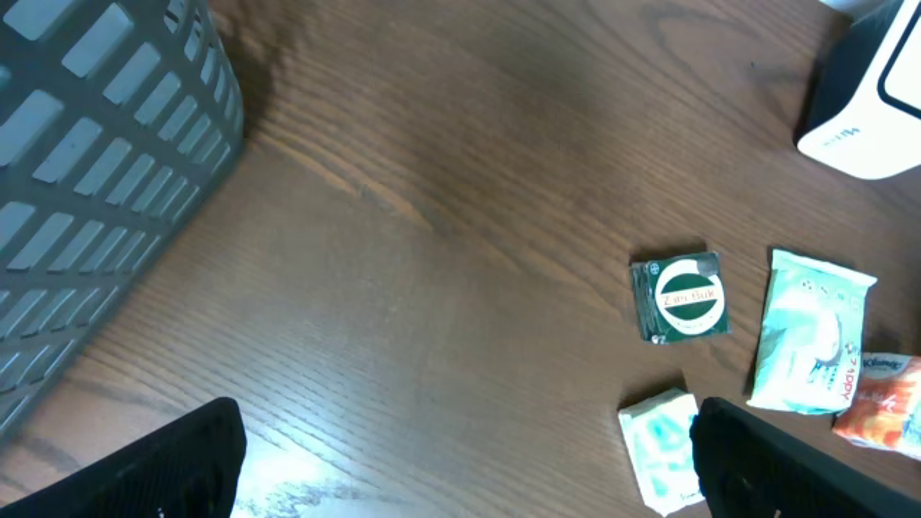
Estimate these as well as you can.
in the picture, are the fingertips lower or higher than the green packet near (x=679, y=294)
lower
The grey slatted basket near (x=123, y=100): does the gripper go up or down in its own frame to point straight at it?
up
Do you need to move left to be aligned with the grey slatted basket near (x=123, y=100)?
yes
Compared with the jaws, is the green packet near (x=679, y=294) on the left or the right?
right
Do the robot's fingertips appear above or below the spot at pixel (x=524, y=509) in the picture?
above
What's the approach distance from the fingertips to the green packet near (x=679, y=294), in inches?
9.0 inches
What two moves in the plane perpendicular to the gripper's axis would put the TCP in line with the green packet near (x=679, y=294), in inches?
right: 6.3 inches / down: 4.0 inches
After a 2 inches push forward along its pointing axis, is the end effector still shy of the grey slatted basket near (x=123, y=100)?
yes
